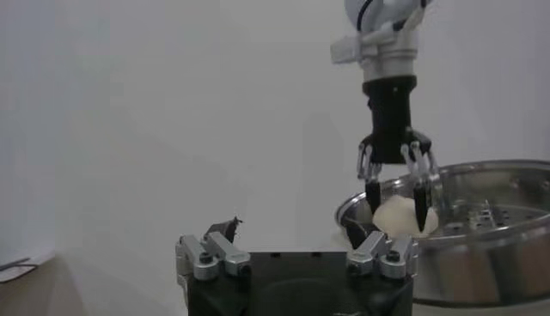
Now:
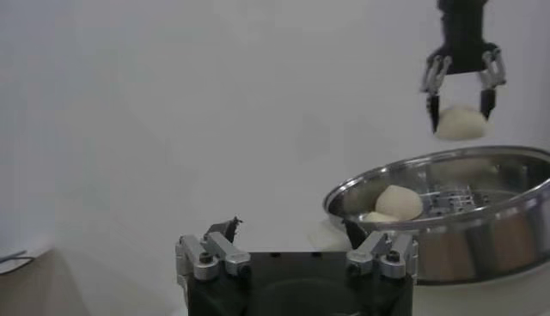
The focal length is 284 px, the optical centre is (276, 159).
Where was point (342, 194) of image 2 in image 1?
[354, 206]
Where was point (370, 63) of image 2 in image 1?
hidden
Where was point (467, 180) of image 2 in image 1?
[486, 195]
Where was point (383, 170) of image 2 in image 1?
[396, 182]
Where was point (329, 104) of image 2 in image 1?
[339, 114]
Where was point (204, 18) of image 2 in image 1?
[215, 27]
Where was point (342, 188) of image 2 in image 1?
[354, 200]
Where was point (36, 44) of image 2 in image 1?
[49, 51]
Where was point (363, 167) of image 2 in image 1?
hidden
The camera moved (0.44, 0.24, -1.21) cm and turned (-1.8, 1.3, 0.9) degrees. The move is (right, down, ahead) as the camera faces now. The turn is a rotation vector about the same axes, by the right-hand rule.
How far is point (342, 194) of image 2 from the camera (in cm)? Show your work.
Same point in image 1: (354, 206)
Lens distortion: small
Corrected for the turn = (354, 206) rotated by (1.8, -1.3, -0.9) degrees = (347, 195)
Shift in x = 347 - 342 = 5 px, too small to triangulate
Depth by eye ~ 48.6 cm
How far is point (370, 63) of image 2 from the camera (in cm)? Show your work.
Same point in image 1: hidden, so can't triangulate
Depth by eye ~ 67.3 cm
